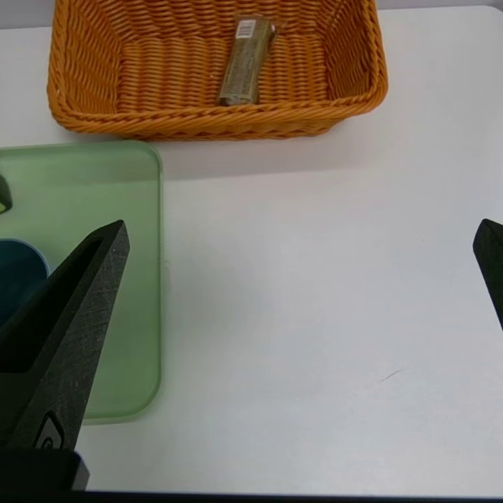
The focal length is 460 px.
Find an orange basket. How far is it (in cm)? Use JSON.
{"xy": [140, 49], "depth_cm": 50.1}
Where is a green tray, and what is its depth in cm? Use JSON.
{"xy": [84, 186], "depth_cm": 45.7}
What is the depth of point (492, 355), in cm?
40.7
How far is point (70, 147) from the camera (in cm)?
46.3
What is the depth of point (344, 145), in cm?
47.8
